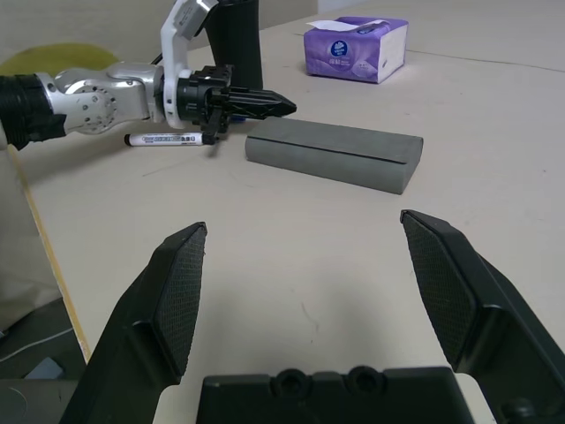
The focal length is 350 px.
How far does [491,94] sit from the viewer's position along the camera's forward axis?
41.4cm

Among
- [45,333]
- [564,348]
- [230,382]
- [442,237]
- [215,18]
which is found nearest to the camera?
[230,382]

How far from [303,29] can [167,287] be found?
2.800 ft

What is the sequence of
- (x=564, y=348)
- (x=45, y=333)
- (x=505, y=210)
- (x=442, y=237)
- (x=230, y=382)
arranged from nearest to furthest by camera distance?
(x=230, y=382), (x=442, y=237), (x=564, y=348), (x=505, y=210), (x=45, y=333)

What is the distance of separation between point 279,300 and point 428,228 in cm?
13.0

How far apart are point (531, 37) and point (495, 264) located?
0.53 meters

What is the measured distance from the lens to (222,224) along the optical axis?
0.28m

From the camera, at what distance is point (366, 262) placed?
0.24 m

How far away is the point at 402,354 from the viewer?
0.18m

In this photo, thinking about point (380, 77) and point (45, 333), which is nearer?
point (380, 77)

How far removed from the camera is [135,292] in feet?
0.29

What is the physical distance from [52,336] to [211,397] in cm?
134.8

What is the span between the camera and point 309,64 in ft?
1.73

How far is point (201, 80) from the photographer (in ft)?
1.15

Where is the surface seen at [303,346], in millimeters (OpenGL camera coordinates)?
(14, -76, -194)

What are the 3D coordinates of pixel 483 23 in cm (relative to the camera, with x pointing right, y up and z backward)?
(39.8, 36.5, -66.4)

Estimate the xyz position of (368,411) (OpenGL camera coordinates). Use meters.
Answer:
(0.015, -0.034, -0.059)

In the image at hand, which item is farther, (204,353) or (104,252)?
(104,252)

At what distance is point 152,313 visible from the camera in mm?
81

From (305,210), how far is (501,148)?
19.9 centimetres

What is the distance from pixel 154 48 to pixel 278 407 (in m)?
1.25

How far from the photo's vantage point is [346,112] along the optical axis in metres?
0.42
